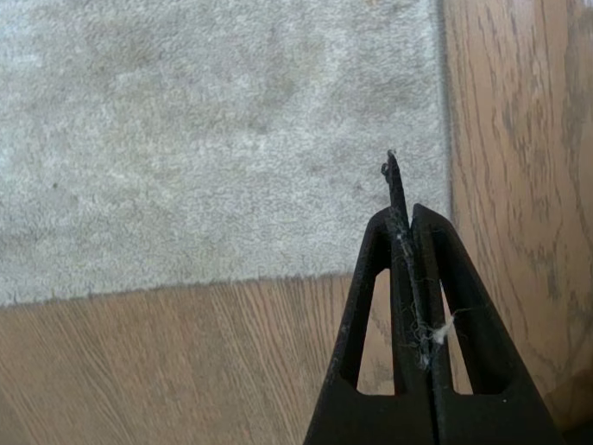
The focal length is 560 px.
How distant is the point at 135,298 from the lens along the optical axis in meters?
0.547

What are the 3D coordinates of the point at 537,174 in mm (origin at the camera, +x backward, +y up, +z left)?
(-449, 40, -201)

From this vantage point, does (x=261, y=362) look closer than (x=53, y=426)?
Yes

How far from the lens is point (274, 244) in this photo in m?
0.487

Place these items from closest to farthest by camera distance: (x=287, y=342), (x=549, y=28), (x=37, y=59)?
(x=549, y=28) < (x=37, y=59) < (x=287, y=342)

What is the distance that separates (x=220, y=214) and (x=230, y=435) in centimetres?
25.7

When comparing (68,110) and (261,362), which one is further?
(261,362)

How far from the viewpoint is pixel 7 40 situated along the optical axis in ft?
1.528

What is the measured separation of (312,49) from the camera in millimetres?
428

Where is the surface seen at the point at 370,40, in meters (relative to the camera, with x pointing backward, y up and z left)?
(-0.418, 0.134, -0.056)

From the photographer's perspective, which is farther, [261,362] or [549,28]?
[261,362]

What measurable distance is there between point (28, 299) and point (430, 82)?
0.423 metres

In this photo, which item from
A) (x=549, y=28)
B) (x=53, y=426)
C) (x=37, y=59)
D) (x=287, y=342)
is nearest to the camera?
(x=549, y=28)

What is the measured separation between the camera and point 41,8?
1.483ft

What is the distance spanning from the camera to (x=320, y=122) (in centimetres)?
44.5

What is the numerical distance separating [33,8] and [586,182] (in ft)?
1.498

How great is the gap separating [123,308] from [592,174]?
0.443m

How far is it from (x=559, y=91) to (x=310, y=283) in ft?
0.877

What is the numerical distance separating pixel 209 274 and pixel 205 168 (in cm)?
9.7

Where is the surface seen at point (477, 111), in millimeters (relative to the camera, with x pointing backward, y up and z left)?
(-438, 89, -145)

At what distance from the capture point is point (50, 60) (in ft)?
1.529

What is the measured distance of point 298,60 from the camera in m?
0.432

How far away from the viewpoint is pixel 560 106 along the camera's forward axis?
427mm
